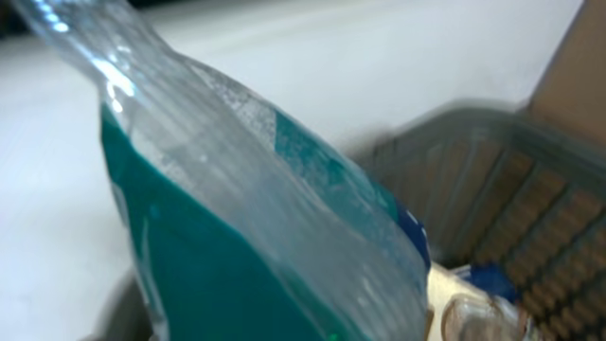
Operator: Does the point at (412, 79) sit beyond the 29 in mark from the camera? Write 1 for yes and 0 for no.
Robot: 0
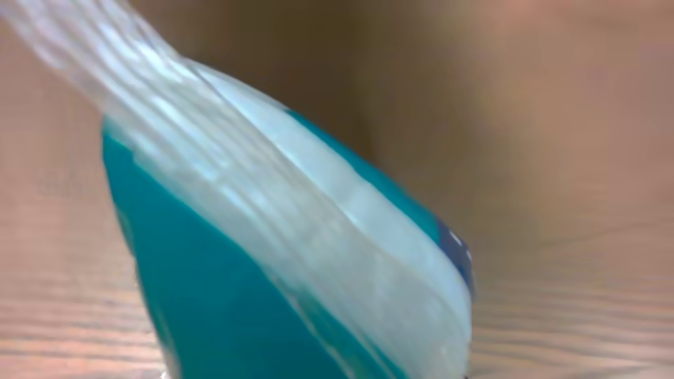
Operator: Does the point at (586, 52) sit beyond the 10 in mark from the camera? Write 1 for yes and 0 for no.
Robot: 0
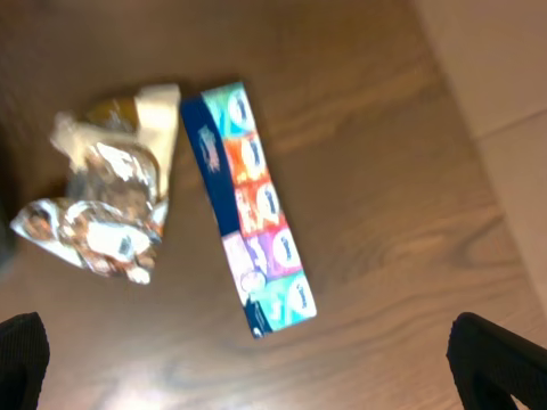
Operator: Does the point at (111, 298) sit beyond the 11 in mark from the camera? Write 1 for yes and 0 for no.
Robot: 1
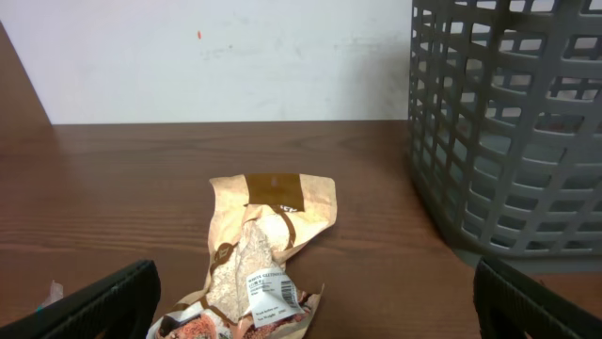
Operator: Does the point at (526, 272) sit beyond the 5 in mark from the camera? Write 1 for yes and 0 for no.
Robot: 1
